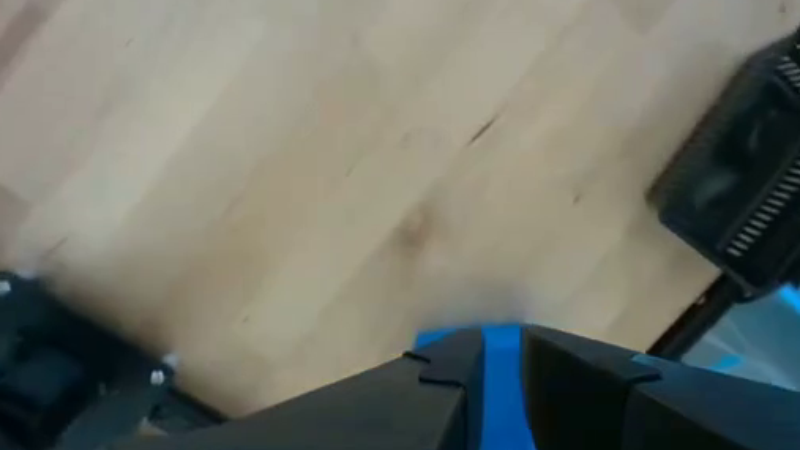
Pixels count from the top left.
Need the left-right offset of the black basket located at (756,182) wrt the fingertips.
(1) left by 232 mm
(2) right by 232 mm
(2) right by 232 mm
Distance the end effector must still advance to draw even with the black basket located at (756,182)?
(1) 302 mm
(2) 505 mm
(1) 302 mm
